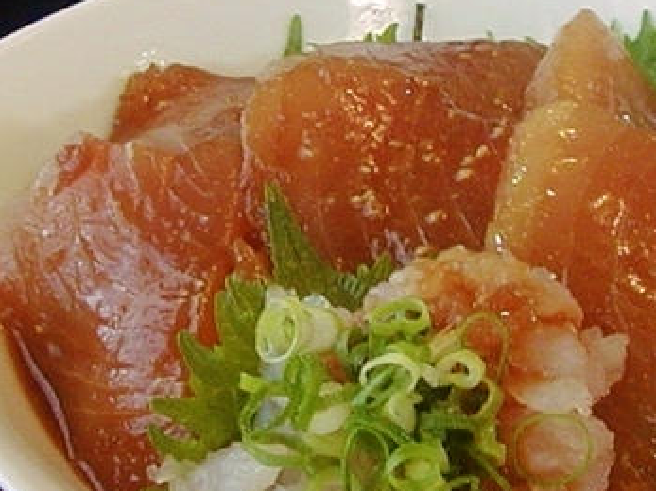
The green shiso leaf at (214, 376) is at a depth of 33.4 cm.
